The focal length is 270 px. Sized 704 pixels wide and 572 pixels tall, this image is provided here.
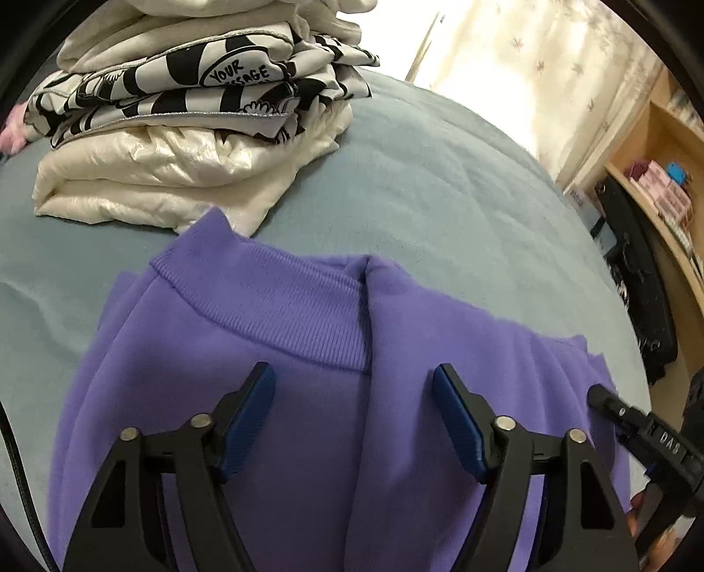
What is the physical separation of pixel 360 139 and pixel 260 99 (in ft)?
0.620

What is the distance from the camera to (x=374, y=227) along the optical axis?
191 millimetres

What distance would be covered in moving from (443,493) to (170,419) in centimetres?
11.7

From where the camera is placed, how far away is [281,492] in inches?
3.31

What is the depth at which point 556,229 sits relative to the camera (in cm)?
38.0

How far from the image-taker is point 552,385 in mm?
130

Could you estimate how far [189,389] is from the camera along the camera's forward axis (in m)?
0.095

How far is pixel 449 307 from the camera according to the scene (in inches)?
5.58

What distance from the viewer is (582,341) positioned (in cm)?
19.0

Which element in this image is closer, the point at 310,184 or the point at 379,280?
the point at 379,280

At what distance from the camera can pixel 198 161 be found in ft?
0.412

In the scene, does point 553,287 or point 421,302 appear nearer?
point 421,302

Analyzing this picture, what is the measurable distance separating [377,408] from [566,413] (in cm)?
13.3

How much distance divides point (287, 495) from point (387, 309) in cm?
9.5

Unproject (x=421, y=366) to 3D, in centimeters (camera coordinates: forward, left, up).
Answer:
(11.6, -3.2, -3.0)

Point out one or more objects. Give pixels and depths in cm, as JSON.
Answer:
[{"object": "purple sweatshirt", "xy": [308, 396], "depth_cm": 10.7}]

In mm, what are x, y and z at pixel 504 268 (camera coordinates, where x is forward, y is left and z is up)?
(228, -146, 29)
